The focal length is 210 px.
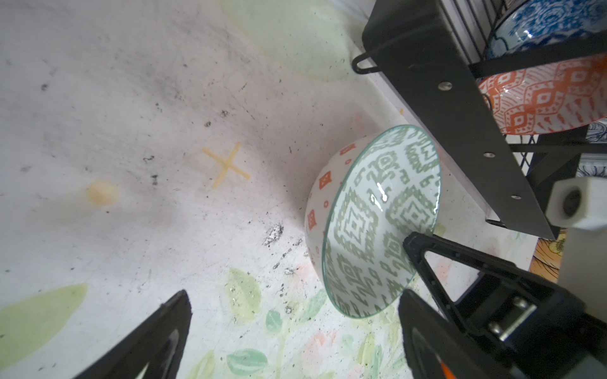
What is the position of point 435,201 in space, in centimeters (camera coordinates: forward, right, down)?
(16.2, 10.7, 1.4)

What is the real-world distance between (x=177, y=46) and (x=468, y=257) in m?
0.222

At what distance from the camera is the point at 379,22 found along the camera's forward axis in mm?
139

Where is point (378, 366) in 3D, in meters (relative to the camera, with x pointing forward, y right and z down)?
(0.256, 0.099, 0.207)

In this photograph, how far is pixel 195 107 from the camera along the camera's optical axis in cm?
12.3

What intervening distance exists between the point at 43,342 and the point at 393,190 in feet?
0.751

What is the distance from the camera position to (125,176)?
0.112 metres

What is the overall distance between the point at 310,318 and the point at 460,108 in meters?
0.199

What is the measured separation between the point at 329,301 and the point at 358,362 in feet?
0.315

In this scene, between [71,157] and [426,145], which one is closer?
[71,157]

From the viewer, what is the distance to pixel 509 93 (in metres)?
0.260

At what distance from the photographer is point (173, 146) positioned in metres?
0.120

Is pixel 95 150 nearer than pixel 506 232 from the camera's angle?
Yes

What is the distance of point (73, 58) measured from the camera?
9.6cm

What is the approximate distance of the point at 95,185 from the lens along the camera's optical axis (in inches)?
4.18

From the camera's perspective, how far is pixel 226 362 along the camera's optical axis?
155mm

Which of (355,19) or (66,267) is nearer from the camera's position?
(66,267)
